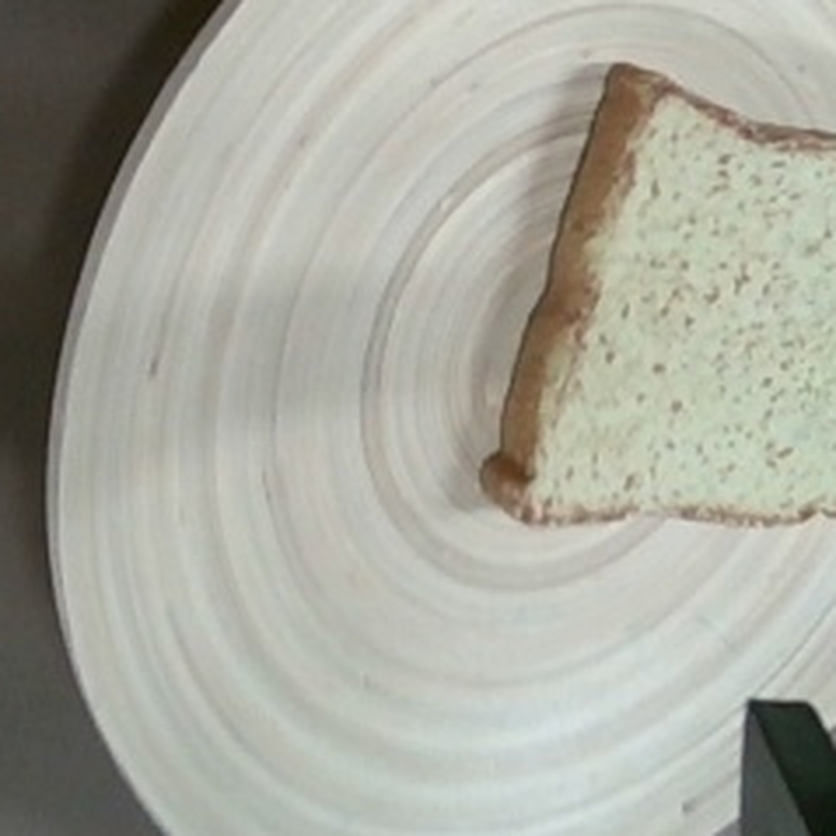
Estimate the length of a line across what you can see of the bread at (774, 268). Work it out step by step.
Physical size ~ 11.0 cm
Edge pixels: (694, 516), (818, 133)
Size in the image = sqrt((818 - 694)**2 + (516 - 133)**2) = 403 px
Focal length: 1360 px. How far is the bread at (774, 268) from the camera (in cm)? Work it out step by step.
Depth = focal length * physical size / size in the image = 1360 * 11.0 / 403 = 37.1 cm
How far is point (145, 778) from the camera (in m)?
0.290
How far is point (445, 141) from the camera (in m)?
0.317
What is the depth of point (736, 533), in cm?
40.8
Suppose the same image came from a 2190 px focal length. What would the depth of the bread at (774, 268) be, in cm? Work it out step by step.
Depth = focal length * physical size / size in the image = 2190 * 11.0 / 403 = 59.8 cm
